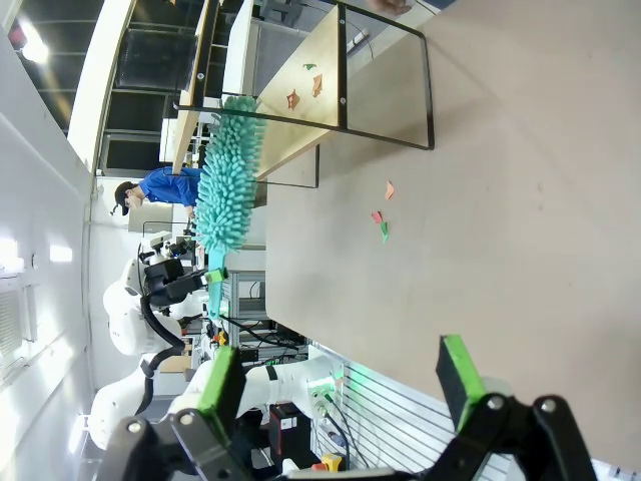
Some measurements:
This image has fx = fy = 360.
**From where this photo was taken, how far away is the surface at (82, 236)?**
450.0 cm

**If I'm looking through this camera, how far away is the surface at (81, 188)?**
432.5 cm

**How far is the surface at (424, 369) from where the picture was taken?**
50.4 cm

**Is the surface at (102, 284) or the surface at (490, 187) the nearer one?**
the surface at (490, 187)

